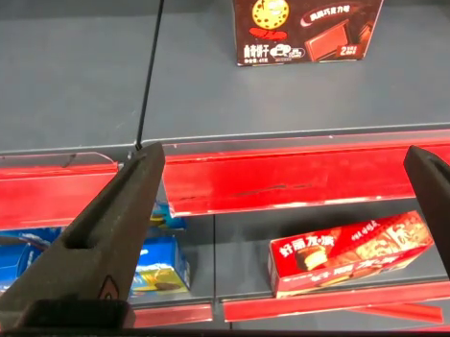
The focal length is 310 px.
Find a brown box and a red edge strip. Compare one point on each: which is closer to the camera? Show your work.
Brown box: at (298, 26), depth: about 19.3 cm
Red edge strip: at (243, 309), depth: about 50.6 cm
Depths: 19.3 < 50.6
Answer: brown box
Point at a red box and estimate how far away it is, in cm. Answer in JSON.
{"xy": [319, 258], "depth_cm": 44.1}
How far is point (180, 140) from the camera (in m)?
0.179
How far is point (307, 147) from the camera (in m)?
0.181
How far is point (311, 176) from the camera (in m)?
0.184
